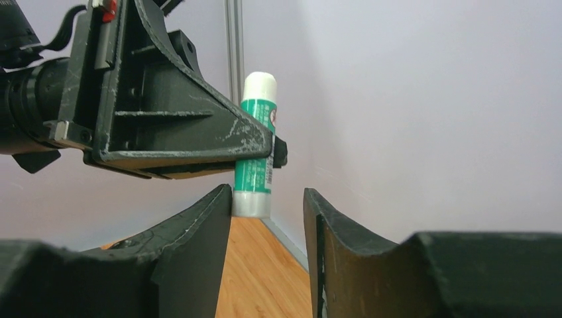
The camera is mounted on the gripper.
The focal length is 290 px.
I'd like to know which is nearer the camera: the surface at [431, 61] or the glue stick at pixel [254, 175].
The glue stick at pixel [254, 175]

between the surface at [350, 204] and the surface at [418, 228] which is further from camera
The surface at [350, 204]

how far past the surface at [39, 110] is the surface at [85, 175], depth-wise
49.0 cm

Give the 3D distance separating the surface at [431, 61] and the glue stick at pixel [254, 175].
30.0 cm

